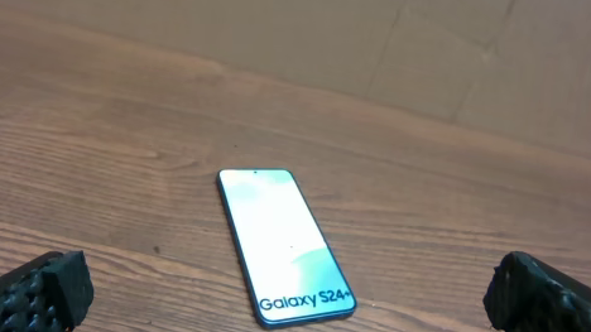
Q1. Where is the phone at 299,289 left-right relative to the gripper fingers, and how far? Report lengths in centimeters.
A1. right by 2cm

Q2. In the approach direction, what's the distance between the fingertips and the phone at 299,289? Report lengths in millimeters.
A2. 141mm

